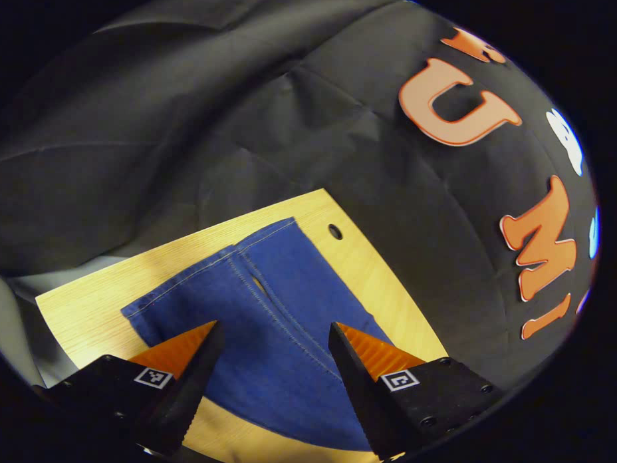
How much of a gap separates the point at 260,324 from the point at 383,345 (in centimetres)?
23.0

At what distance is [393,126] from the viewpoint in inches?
22.00

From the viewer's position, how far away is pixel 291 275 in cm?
39.5

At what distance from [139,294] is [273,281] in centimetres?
22.1

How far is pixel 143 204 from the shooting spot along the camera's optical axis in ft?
2.047

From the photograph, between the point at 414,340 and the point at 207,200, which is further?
the point at 207,200

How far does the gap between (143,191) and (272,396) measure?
0.762m

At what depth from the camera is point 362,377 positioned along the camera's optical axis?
0.074 meters

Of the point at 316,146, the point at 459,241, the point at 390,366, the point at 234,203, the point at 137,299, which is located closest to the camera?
the point at 390,366

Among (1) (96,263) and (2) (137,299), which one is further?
(1) (96,263)

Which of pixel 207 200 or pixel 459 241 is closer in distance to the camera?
pixel 459 241

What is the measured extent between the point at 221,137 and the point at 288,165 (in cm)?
27.4

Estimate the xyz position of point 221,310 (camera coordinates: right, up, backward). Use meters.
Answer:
(-0.117, -0.126, -0.258)

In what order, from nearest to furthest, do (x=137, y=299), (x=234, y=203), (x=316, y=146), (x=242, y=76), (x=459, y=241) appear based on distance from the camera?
(x=137, y=299), (x=242, y=76), (x=459, y=241), (x=316, y=146), (x=234, y=203)

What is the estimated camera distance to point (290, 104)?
604 millimetres

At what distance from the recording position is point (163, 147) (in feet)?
1.528

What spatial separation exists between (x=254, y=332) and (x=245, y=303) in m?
0.054

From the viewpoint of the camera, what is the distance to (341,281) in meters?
0.492

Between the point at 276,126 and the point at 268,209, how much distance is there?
0.395 m

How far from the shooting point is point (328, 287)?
1.454 ft

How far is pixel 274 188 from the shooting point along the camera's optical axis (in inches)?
31.90

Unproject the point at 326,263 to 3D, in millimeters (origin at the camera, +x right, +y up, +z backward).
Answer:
(43, -86, -496)

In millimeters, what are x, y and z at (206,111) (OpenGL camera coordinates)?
(-275, 396, -467)
